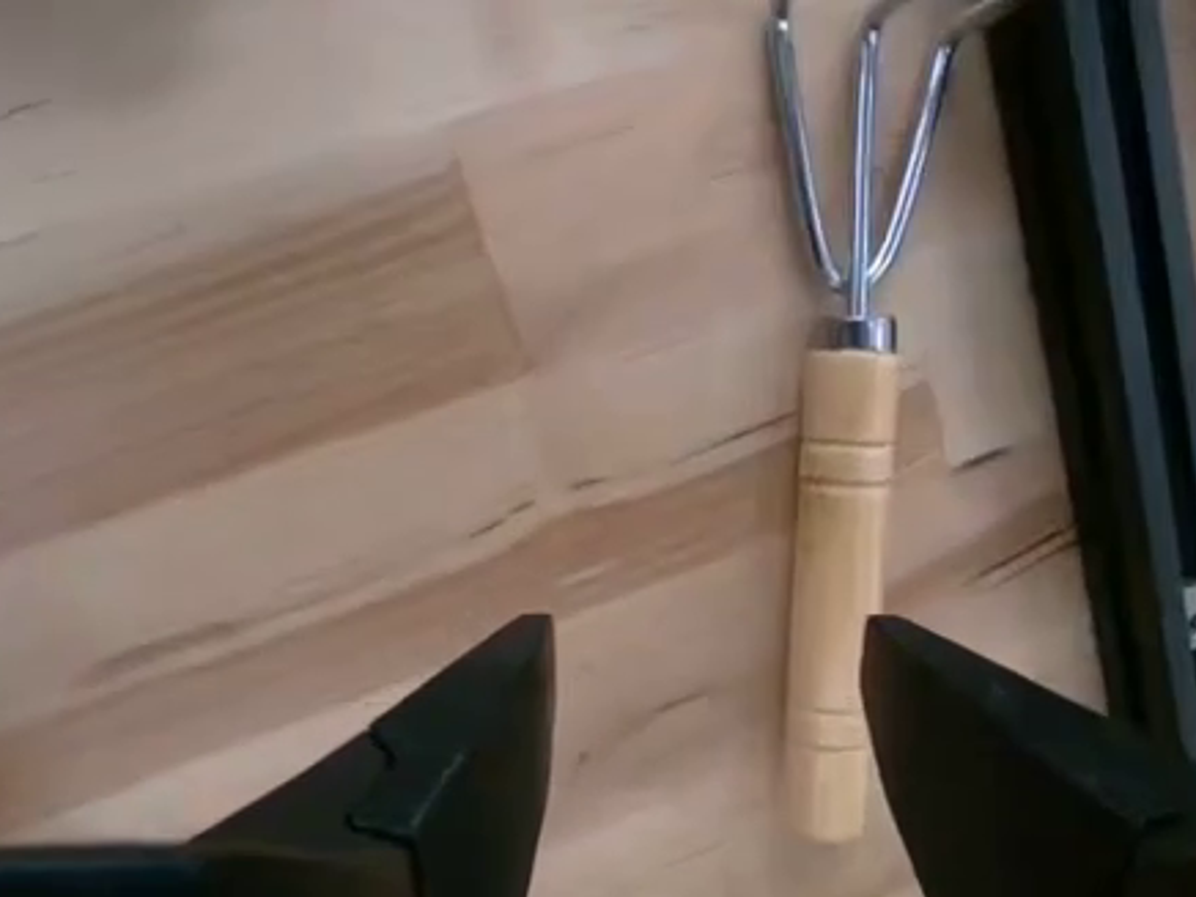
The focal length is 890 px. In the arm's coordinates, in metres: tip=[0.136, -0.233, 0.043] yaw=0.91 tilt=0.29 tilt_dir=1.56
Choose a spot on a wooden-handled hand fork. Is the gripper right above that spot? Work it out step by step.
Wooden-handled hand fork: at (851, 368)
Spot straight below the gripper: (622, 533)
Gap right in the picture ≈ 0.042 m
Gap up in the picture ≈ 0.031 m
Picture right, in the arm's axes = (cos(yaw), sin(yaw)) = (cos(0.91), sin(0.91)) = (0.614, 0.790)
Picture up, in the arm's axes = (-sin(yaw), cos(yaw)) = (-0.790, 0.614)
Move = gap right · picture right + gap up · picture up = 0.042 · (0.614, 0.790) + 0.031 · (-0.790, 0.614) = (0.001, 0.052) m
Goal = tip + move = (0.136, -0.233) + (0.001, 0.052) = (0.137, -0.181) m
Distance to move = √(0.001² + 0.052²) = 0.052 m
Lined up (within 0.02 m)? 0.052 ≥ 0.02, so no
